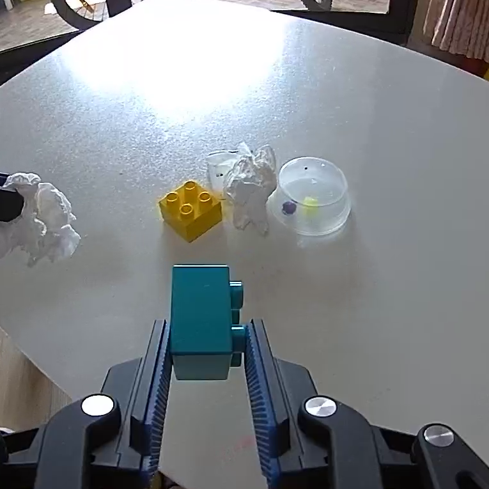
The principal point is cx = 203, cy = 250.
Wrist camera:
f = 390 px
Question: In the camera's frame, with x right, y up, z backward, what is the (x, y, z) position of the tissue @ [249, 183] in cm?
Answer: [2.9, 3.5, -25.7]

